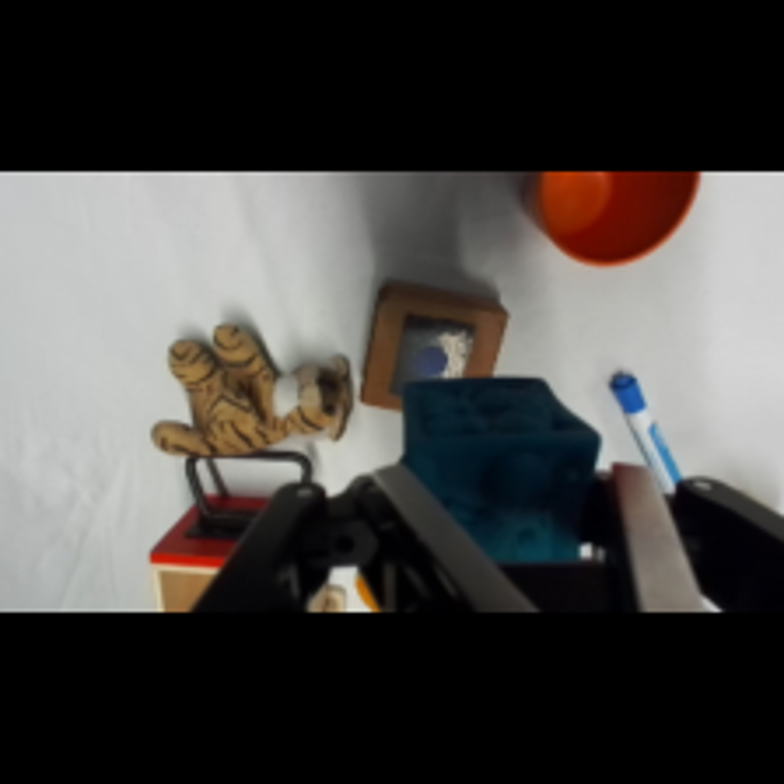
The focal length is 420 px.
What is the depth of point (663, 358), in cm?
32.3
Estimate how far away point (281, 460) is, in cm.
34.0
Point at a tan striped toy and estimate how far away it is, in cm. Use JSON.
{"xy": [323, 397], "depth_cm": 29.9}
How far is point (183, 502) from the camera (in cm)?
39.8
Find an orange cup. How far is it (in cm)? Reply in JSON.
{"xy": [596, 218], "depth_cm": 28.1}
